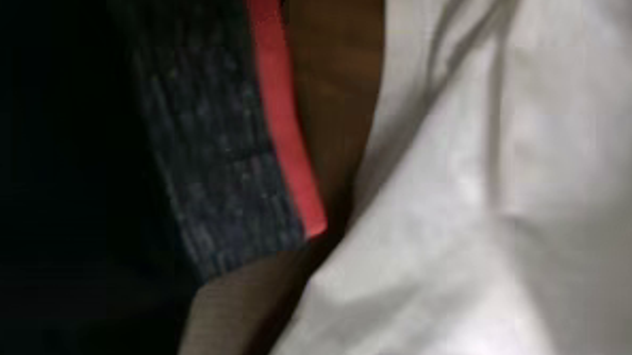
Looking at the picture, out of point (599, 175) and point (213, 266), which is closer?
point (213, 266)

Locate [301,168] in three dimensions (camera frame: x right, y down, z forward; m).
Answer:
(-0.004, -0.003, 0.220)

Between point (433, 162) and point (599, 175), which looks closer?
point (433, 162)

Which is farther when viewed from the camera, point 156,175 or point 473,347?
point 473,347

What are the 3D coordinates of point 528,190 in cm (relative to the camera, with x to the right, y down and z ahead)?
(9.1, 0.5, 28.9)

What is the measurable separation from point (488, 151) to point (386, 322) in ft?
0.268

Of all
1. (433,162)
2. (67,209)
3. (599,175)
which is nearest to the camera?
(67,209)

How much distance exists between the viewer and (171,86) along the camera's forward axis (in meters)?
0.190

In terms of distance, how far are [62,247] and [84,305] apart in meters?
0.021

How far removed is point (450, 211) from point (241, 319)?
0.307ft

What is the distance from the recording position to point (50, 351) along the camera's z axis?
231 millimetres

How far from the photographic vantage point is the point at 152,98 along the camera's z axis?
19.0cm

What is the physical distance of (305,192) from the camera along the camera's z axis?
0.735 feet

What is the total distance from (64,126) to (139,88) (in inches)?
0.82

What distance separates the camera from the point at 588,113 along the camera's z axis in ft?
0.953

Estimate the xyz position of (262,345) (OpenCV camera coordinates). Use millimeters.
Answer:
(-20, 66, 279)

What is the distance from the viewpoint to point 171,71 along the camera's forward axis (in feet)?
0.615

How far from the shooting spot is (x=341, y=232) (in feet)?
0.922

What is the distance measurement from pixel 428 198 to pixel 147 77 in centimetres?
12.9

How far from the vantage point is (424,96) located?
284mm

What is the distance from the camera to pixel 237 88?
19.8 cm

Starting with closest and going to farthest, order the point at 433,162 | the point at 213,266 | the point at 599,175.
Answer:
the point at 213,266 → the point at 433,162 → the point at 599,175

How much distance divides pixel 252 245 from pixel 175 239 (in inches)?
0.96
